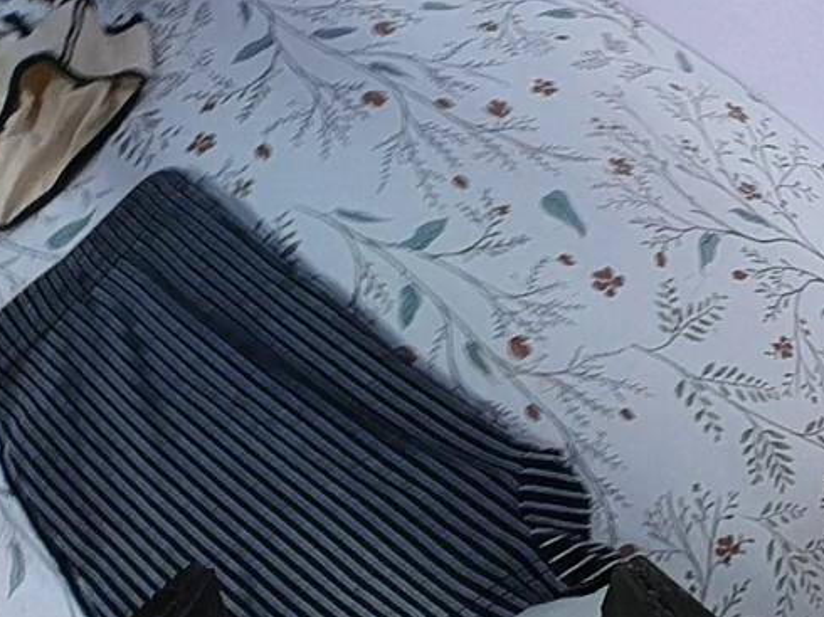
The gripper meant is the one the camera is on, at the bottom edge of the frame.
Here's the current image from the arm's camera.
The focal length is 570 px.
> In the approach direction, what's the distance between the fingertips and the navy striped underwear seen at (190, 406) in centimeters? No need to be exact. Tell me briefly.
The navy striped underwear is 12 cm ahead.
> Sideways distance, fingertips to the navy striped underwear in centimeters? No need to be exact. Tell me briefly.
Probably 9 cm left.
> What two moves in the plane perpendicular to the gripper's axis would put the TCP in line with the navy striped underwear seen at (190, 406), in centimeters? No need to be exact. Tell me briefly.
Move the gripper 9 cm left and 5 cm down.
